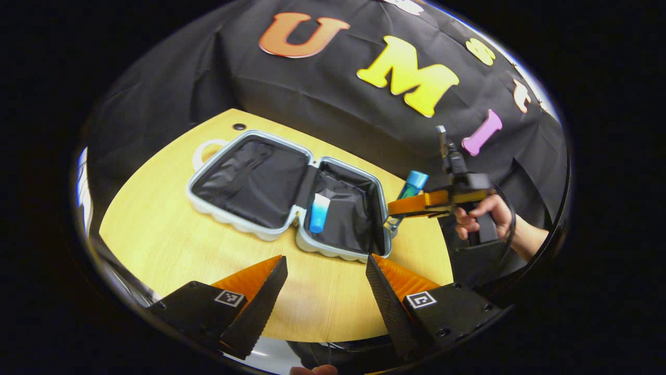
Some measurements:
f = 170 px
How much distance separates the camera from the surface at (375, 146)? Answer in a sentence. -> From the look of it, the surface at (375, 146) is 26.0 inches from the camera.
Tell me the distance between the camera and the surface at (274, 287). Answer in a sentence. -> The surface at (274, 287) appears at a camera distance of 4.0 inches.
depth of the surface at (261, 83)
Answer in a sentence. -> The depth at the surface at (261, 83) is 18.4 inches.
depth from camera for the surface at (430, 151)
Answer in a sentence. -> From the look of it, the surface at (430, 151) is 24.9 inches from the camera.
